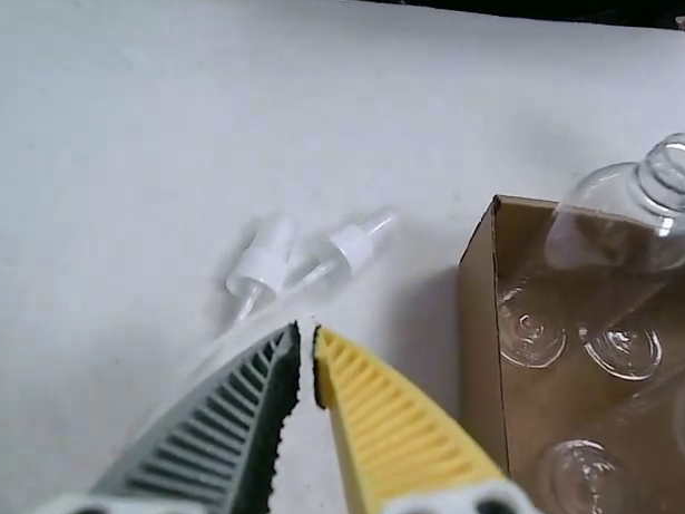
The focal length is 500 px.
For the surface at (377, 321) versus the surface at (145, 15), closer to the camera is the surface at (377, 321).
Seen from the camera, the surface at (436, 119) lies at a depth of 32.5cm.
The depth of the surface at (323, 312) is 23.3cm.
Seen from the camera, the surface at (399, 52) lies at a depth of 36.1cm.
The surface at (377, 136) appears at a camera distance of 30.8cm.
